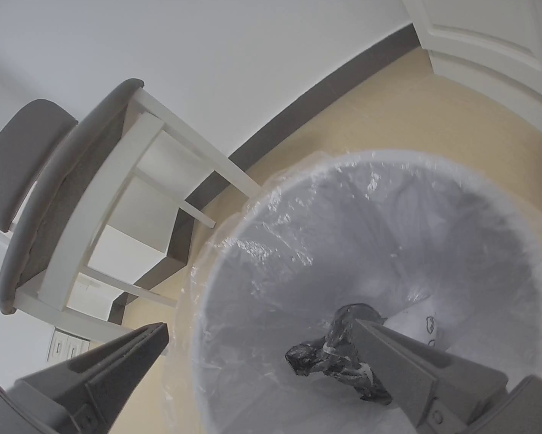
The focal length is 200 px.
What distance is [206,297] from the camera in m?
0.152

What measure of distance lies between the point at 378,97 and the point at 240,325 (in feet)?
2.224

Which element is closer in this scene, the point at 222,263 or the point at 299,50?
the point at 222,263

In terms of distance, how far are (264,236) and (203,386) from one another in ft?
0.421

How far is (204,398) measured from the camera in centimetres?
10.2

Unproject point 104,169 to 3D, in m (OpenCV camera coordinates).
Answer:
(-0.222, -0.066, 0.209)

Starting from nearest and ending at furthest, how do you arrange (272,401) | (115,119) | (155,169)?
(272,401) < (115,119) < (155,169)

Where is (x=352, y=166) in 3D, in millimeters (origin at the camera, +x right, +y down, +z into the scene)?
(56, -35, 130)

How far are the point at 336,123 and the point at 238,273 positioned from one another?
0.584 meters

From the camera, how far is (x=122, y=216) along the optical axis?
600 millimetres

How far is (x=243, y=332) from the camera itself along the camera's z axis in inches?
6.00

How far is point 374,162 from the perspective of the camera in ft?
0.392

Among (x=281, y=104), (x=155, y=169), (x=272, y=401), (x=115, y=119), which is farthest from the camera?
(x=155, y=169)

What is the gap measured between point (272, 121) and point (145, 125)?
1.682 ft

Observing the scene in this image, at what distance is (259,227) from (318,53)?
673 mm

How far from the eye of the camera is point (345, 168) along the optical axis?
5.24 inches

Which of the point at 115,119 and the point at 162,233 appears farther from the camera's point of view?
the point at 162,233

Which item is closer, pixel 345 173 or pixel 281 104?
pixel 345 173

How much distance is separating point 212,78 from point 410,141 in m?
0.591

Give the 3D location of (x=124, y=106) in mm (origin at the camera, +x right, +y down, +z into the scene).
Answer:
(-203, -159, 214)

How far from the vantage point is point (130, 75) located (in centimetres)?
47.0

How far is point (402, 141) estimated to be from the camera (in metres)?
0.387

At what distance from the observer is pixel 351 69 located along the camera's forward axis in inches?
22.35
